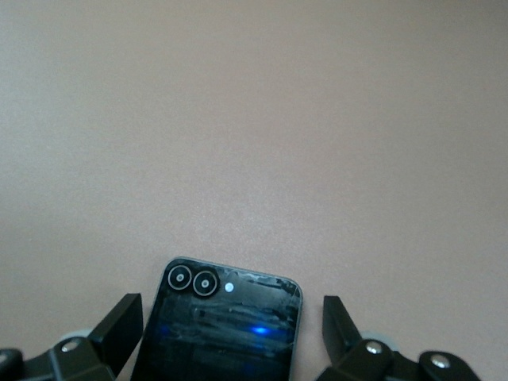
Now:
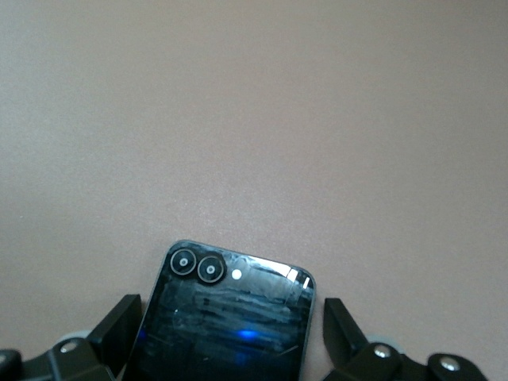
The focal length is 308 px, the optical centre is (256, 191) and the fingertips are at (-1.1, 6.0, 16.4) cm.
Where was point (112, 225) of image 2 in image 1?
[114, 243]
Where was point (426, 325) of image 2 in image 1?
[420, 323]
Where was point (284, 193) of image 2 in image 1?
[273, 206]
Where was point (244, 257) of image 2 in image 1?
[236, 271]
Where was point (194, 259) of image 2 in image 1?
[189, 275]
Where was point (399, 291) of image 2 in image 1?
[394, 290]
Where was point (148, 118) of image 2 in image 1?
[147, 126]
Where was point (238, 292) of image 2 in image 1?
[231, 304]
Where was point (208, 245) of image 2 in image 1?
[202, 261]
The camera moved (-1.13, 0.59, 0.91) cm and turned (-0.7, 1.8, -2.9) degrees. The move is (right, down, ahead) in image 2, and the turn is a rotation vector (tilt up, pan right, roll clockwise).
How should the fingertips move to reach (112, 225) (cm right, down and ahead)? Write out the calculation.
In image 1: (114, 243)
Lens distortion: small
Corrected for the turn = (114, 243) rotated by (0.7, -1.8, 2.9) degrees = (100, 232)
Disparity in x = 100 − 112 = -12 px
Pixels from centre = 100 − 256 = -156 px
Depth = (focal length × move right − pixels from centre × move ahead) ÷ disparity = (308 × (-1.13) − (-156) × 0.91) ÷ (-12) = (-348.04 − (-141.96)) ÷ (-12) = -206.08 ÷ (-12) = 17.2 cm
Right of the camera = (x − centre x) × depth ÷ focal length = (112 − 256) × 17.2 ÷ 308 = -8.0 cm
Down from the camera = (y − centre y) × depth ÷ focal length = (225 − 191) × 17.2 ÷ 308 = 1.9 cm
From the fingertips = (right, down, depth) − fingertips = (-8.0, 1.9, 17.2) − (-1.1, 6.0, 16.4) = (-6.9, -4.1, 0.8) cm
Between the fingers? no
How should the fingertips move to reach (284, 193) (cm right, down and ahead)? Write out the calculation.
In image 1: (273, 206)
Lens distortion: small
Corrected for the turn = (273, 206) rotated by (0.7, -1.8, 2.9) degrees = (263, 203)
Disparity in x = 263 − 284 = -21 px
Pixels from centre = 263 − 256 = 7 px
Depth = (focal length × move right − pixels from centre × move ahead) ÷ disparity = (308 × (-1.13) − 7 × 0.91) ÷ (-21) = (-348.04 − 6.37) ÷ (-21) = -354.41 ÷ (-21) = 16.9 cm
Right of the camera = (x − centre x) × depth ÷ focal length = (284 − 256) × 16.9 ÷ 308 = 1.5 cm
Down from the camera = (y − centre y) × depth ÷ focal length = (193 − 191) × 16.9 ÷ 308 = 0.1 cm
From the fingertips = (right, down, depth) − fingertips = (1.5, 0.1, 16.9) − (-1.1, 6.0, 16.4) = (2.6, -5.9, 0.5) cm
Between the fingers? no
